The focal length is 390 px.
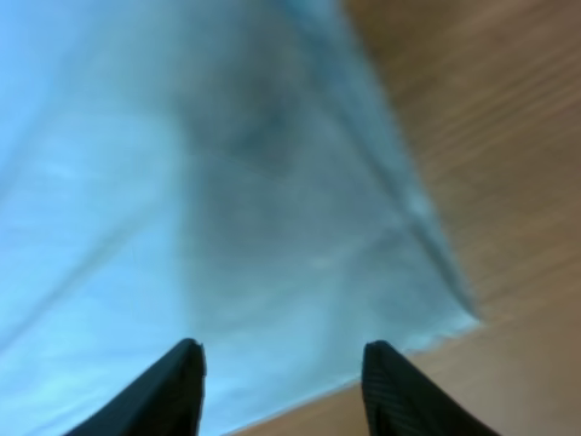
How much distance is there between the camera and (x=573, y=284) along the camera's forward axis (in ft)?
0.543

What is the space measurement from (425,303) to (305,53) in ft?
0.370

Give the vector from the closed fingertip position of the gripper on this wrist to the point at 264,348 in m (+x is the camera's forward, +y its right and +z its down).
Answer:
(0.084, -0.010, 0.025)

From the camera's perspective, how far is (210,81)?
0.399ft

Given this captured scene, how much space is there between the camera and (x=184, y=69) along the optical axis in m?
0.120

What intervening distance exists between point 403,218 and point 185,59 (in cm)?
9.3

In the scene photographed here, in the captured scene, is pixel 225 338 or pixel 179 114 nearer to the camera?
pixel 179 114

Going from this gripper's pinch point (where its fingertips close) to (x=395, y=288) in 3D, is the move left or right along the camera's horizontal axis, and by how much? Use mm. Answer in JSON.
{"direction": "right", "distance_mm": 46}

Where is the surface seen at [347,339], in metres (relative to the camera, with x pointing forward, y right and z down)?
(0.178, 0.026, 0.055)

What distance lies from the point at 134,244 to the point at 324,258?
74 millimetres

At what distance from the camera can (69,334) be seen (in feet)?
0.563

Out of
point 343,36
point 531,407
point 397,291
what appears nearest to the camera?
point 343,36

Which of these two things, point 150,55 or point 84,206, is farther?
point 84,206

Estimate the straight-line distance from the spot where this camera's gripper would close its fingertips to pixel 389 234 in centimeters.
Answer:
7.4

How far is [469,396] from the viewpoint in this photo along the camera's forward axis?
0.200 metres

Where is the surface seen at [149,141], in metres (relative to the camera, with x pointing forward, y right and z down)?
(0.130, -0.047, -0.026)

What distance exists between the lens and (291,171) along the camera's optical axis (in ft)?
0.451

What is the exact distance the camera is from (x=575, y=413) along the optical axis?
209mm

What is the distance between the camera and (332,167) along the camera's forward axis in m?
0.137

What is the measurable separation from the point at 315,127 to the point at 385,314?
0.089 meters

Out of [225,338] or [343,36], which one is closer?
[343,36]

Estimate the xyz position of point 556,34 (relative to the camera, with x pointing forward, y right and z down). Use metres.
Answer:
(0.118, 0.080, -0.055)

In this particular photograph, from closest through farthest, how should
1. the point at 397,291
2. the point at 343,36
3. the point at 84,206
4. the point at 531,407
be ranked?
the point at 343,36 < the point at 84,206 < the point at 397,291 < the point at 531,407

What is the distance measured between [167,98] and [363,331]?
0.125 m

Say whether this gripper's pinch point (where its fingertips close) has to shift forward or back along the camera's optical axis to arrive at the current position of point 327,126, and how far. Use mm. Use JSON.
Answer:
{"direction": "forward", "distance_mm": 35}

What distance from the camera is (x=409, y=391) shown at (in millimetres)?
66

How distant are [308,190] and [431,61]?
0.187 ft
